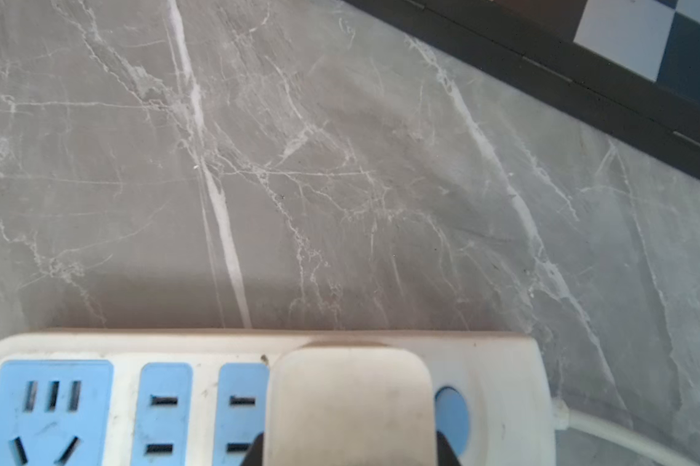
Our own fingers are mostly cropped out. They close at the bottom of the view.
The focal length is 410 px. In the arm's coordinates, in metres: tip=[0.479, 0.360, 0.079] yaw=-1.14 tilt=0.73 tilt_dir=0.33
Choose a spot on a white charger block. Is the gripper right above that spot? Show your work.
White charger block: pixel (349, 396)
Where the gripper would land: (353, 456)
Offset right in the picture ≈ -0.003 m
Offset up in the picture ≈ 0.015 m
Picture right, in the arm's axes = (cos(yaw), sin(yaw)) = (cos(-1.14), sin(-1.14)) = (0.418, -0.909)
Picture up, in the arm's axes = (-sin(yaw), cos(yaw)) = (0.909, 0.418)
Move = offset right × picture right + offset up × picture up = -0.003 × (0.418, -0.909) + 0.015 × (0.909, 0.418) = (0.012, 0.009) m
New position = tip + move = (0.479, 0.360) + (0.012, 0.009) = (0.491, 0.369) m
Distance to move = √(0.012² + 0.009²) = 0.015 m
Lined up (within 0.02 m)? 0.015 < 0.02, so yes
